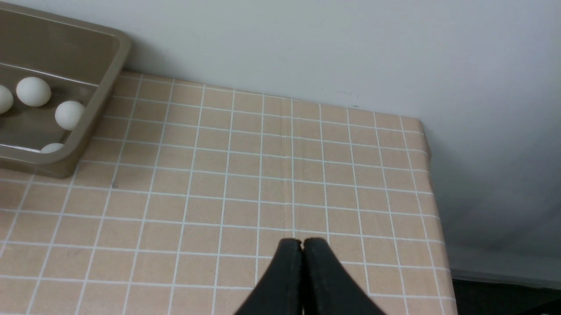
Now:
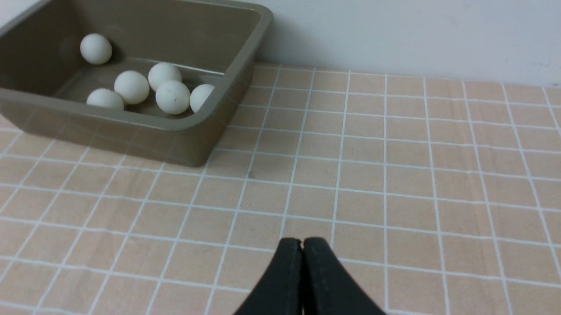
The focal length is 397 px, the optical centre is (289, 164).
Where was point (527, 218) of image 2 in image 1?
[317, 214]
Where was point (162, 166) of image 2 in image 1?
[31, 178]
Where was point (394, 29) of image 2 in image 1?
[238, 58]
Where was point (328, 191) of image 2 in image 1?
[180, 198]
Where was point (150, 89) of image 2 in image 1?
[14, 100]
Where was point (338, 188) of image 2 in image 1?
[188, 195]
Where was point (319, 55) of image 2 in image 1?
[178, 70]
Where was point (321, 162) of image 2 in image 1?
[175, 172]
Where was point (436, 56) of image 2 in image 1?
[272, 81]
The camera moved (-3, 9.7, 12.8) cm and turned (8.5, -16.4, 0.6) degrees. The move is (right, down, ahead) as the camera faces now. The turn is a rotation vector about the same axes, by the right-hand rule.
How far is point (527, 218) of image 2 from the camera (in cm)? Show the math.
In image 1: (317, 214)
Lens distortion: small
With the camera's turn undone = (317, 214) rotated by (-8.5, 16.4, -0.6) degrees = (441, 280)
Disparity in x = 441 − 527 = -86 px
Pixels from centre = 441 − 289 = 152 px
Depth = (focal length × move right − pixels from centre × move ahead) / disparity = (397 × (-3) − 152 × 12.8) / (-86) = (-1191 − 1945.6) / (-86) = -3136.6 / (-86) = 36.5 cm
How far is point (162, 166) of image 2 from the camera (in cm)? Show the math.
In image 1: (31, 178)
Lens distortion: small
With the camera's turn undone = (31, 178) rotated by (-8.5, 16.4, -0.6) degrees = (168, 234)
Disparity in y = 234 − 166 = 68 px
Pixels from centre = 234 − 164 = 70 px
Depth = (focal length × move down − pixels from centre × move ahead) / disparity = (397 × 9.7 − 70 × 12.8) / 68 = (3850.9 − 896) / 68 = 2954.9 / 68 = 43.5 cm
